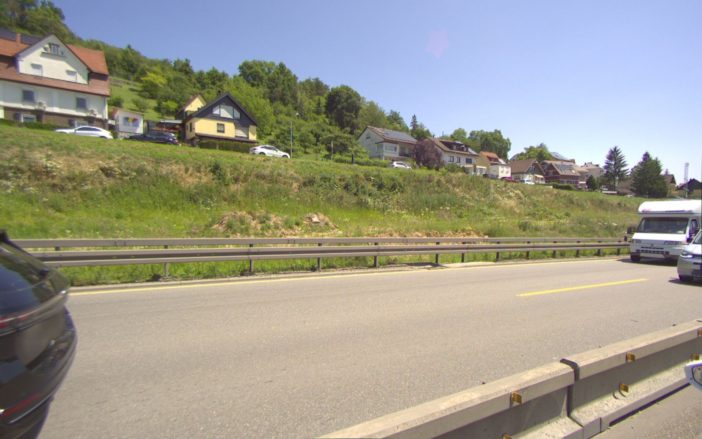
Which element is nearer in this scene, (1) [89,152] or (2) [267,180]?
(1) [89,152]

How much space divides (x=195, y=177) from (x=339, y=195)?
11.5 m

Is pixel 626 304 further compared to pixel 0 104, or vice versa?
pixel 0 104

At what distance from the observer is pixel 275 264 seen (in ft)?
33.8

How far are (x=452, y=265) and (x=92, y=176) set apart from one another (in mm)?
23170

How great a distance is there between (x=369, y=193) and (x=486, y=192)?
1953cm

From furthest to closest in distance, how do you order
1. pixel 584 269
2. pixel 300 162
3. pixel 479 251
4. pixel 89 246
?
pixel 300 162 > pixel 479 251 > pixel 584 269 > pixel 89 246

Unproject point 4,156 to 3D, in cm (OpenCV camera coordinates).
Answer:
(-2057, -372, 2122)

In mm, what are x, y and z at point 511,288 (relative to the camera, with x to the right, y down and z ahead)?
(3590, 1443, 8201)

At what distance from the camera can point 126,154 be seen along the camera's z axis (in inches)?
1063

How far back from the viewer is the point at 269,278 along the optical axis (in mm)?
8604

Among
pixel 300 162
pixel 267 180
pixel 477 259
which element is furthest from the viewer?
pixel 300 162

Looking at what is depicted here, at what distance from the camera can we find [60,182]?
21.5 m

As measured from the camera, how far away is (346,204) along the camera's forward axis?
30.8m

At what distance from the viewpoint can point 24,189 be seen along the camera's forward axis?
768 inches

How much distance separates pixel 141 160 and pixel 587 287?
2872 centimetres

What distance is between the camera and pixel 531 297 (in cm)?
708

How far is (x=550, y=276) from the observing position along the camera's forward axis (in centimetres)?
1019

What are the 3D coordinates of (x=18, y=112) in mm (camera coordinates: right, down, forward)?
(-36125, -11295, 38733)

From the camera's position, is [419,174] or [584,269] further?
[419,174]

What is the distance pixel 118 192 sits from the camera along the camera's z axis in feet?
72.9

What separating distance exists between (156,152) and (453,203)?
1097 inches

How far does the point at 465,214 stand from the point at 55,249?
120 ft
